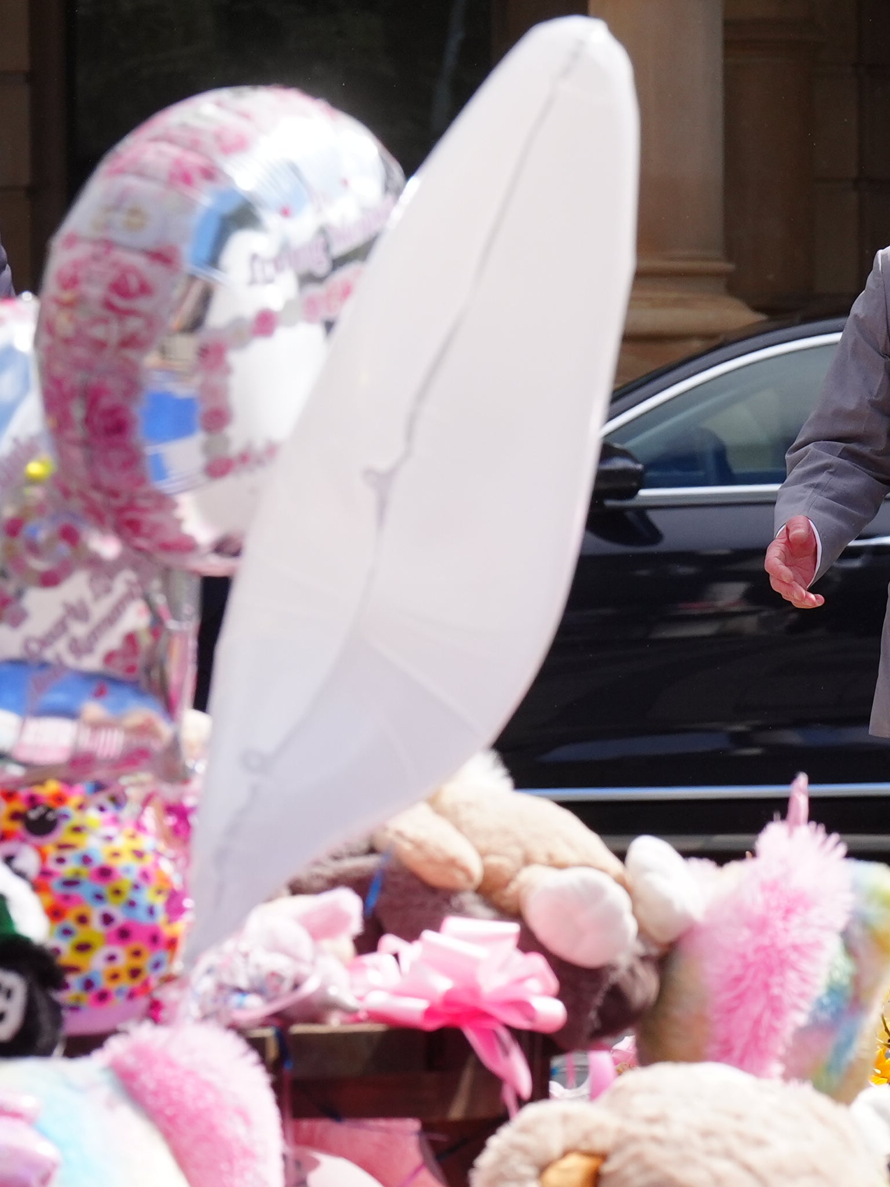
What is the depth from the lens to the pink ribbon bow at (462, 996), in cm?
520.2
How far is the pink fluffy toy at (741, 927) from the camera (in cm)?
530.4
